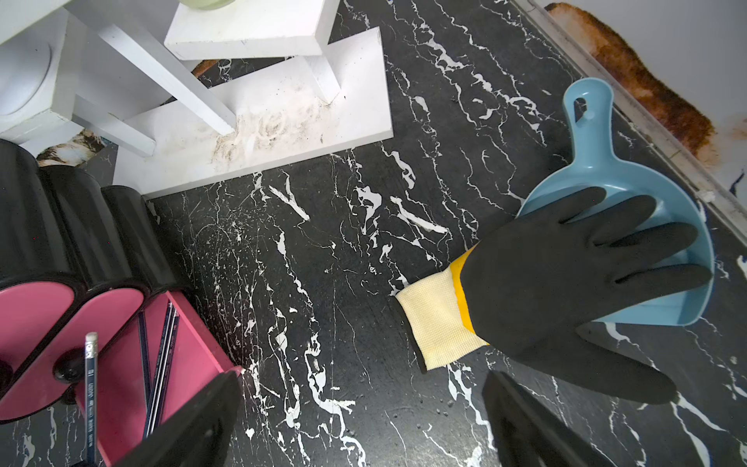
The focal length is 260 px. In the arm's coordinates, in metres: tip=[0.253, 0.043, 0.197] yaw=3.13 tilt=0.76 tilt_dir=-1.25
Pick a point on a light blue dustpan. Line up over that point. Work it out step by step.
Light blue dustpan: at (597, 169)
Going straight down, the gripper lands at: (414, 338)
Gap right in the picture ~ 0.169 m
Gap up in the picture ~ 0.142 m
Picture right, in the arm's axes = (cos(yaw), sin(yaw)) = (cos(3.13), sin(3.13)) = (-1.000, 0.012)
Picture up, in the arm's axes = (-sin(yaw), cos(yaw)) = (-0.012, -1.000)
Move = gap right * picture right + gap up * picture up = 0.169 * (-1.000, 0.012) + 0.142 * (-0.012, -1.000) = (-0.171, -0.140) m
Goal = tip + move = (0.253, 0.043) + (-0.171, -0.140) = (0.082, -0.097) m
Distance to move = sqrt((-0.171)**2 + (-0.140)**2) = 0.221 m
Lined up before moving (within 0.02 m)? 0.221 >= 0.02, so no
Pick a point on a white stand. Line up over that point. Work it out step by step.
White stand: at (291, 129)
Going straight down, the gripper lands at: (414, 338)
Gap right in the picture ~ -0.155 m
Gap up in the picture ~ 0.244 m
Picture right, in the arm's axes = (cos(yaw), sin(yaw)) = (cos(3.13), sin(3.13)) = (-1.000, 0.012)
Picture up, in the arm's axes = (-sin(yaw), cos(yaw)) = (-0.012, -1.000)
Move = gap right * picture right + gap up * picture up = -0.155 * (-1.000, 0.012) + 0.244 * (-0.012, -1.000) = (0.152, -0.246) m
Goal = tip + move = (0.253, 0.043) + (0.152, -0.246) = (0.405, -0.203) m
Distance to move = sqrt(0.152**2 + (-0.246)**2) = 0.289 m
Lined up before moving (within 0.02 m)? 0.289 >= 0.02, so no
